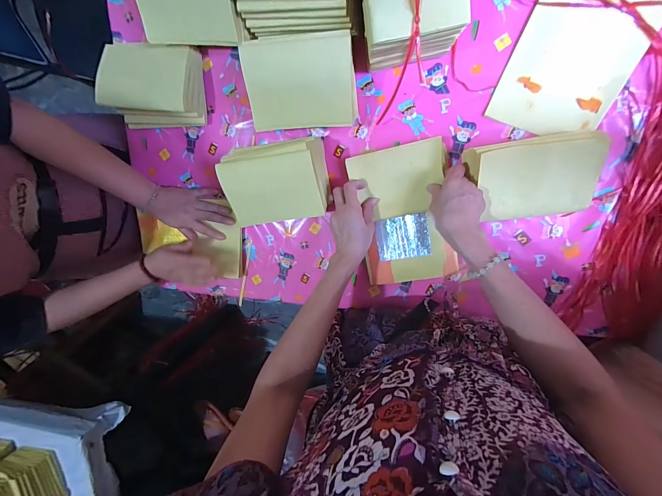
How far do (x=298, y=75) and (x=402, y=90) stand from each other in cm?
17.5

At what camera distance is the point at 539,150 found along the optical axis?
0.415 metres

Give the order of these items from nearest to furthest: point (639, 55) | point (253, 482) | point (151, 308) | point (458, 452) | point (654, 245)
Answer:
point (458, 452)
point (253, 482)
point (639, 55)
point (654, 245)
point (151, 308)

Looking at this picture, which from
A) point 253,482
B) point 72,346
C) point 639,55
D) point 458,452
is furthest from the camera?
point 72,346

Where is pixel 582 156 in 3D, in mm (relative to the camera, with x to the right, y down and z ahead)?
(345, -125, 409)

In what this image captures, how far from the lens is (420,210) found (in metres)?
0.512

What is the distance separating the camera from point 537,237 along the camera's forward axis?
516 millimetres

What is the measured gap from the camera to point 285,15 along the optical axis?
1.468 feet

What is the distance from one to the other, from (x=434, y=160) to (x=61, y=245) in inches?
26.94

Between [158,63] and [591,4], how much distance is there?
2.194 ft

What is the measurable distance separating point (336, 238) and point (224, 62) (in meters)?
0.380

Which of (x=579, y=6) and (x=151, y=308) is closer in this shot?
(x=579, y=6)

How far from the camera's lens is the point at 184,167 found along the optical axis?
23.59 inches

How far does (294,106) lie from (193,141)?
232 millimetres

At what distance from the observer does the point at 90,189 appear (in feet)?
1.876

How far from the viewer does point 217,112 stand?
22.12 inches

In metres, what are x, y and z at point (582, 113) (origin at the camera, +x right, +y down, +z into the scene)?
(0.384, -0.205, 0.456)

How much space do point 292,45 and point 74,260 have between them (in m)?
0.566

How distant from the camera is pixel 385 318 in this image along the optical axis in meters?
0.494

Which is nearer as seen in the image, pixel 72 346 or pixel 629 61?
pixel 629 61

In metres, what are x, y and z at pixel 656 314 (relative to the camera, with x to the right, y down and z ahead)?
(0.533, 0.109, 0.489)

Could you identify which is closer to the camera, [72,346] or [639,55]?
[639,55]

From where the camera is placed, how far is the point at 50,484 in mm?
784
